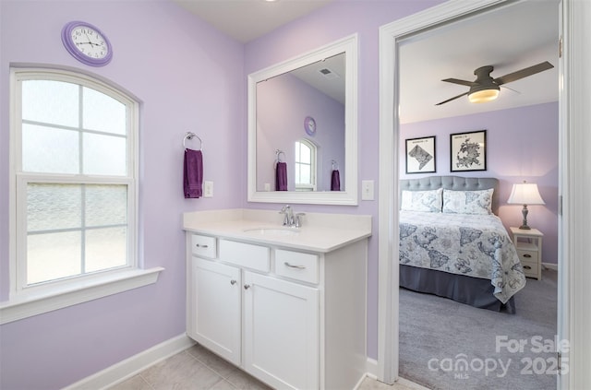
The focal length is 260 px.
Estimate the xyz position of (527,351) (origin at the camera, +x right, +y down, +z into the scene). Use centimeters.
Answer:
(171, 115, 190)

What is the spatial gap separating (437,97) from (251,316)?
12.6 ft

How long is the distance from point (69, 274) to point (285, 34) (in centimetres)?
220

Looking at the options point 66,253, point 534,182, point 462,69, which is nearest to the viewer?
point 66,253

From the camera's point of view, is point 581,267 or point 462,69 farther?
point 462,69

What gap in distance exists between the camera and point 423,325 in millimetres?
2230

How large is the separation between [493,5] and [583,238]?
3.84ft

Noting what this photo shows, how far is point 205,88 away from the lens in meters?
2.06

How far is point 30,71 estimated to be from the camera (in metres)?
1.32

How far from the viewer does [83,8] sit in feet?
4.71

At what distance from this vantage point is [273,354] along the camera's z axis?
139 centimetres

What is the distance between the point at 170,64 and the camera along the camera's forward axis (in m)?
1.83

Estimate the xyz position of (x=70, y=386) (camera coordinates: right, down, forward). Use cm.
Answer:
(-122, 104, 140)

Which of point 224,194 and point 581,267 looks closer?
point 581,267

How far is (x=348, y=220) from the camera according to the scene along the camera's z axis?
1725 mm

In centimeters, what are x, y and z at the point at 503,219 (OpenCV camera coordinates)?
(335, 40, 415)

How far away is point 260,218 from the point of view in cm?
221

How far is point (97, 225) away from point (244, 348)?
1167mm

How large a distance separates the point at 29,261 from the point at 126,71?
1.19 meters

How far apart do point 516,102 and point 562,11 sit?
365 cm

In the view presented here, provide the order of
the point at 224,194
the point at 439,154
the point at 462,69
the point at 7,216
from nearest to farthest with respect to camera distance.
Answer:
1. the point at 7,216
2. the point at 224,194
3. the point at 462,69
4. the point at 439,154

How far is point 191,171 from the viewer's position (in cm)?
189

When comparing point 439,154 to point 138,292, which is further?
point 439,154
